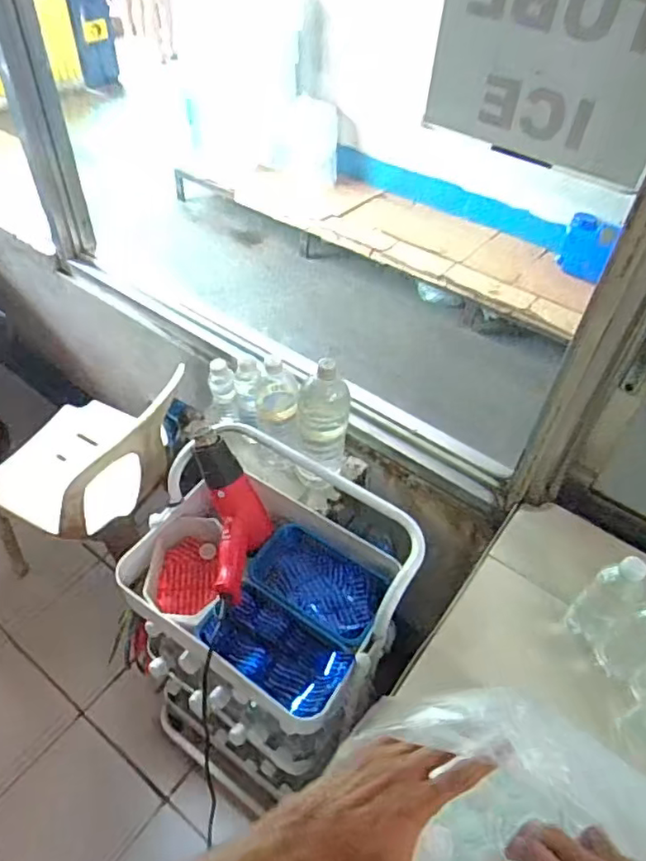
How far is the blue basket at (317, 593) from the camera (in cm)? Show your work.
Edges: (254, 553), (370, 626)
Real size ≈ 22.9 cm
Size in pixels = √((370 − 254)² + (626 − 553)²) = 137 px
Focal length ≈ 590 px
Depth = focal length × real size / size in pixels = 590 × 22.9 / 137 = 98.6 cm
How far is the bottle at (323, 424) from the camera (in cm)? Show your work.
Edges: (324, 357), (321, 491)
Real size ≈ 22.8 cm
Size in pixels = √((324 − 321)² + (491 − 357)²) = 134 px
Depth = focal length × real size / size in pixels = 590 × 22.8 / 134 = 100.4 cm
